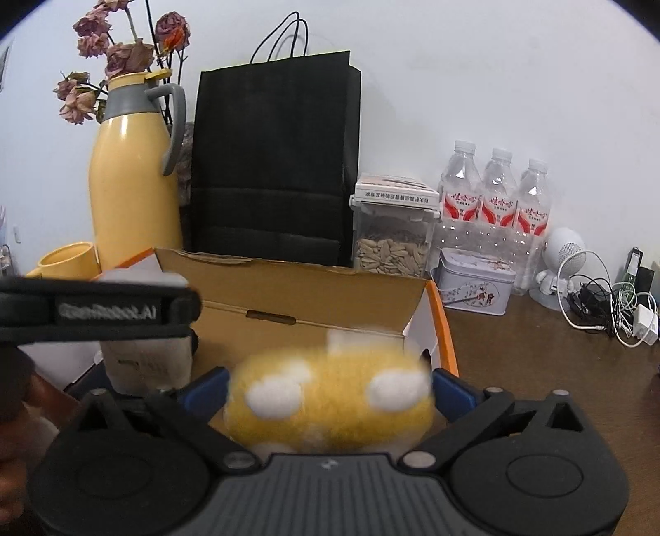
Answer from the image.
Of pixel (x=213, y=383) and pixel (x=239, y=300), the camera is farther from pixel (x=239, y=300).
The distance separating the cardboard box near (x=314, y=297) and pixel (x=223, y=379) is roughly 8.2 in.
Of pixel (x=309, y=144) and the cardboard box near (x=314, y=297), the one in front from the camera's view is the cardboard box near (x=314, y=297).
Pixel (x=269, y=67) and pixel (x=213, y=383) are 16.9 in apart.
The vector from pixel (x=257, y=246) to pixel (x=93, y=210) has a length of 10.2 in.
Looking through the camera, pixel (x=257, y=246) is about 17.8 in away.
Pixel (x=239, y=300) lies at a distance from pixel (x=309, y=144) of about 8.7 in.
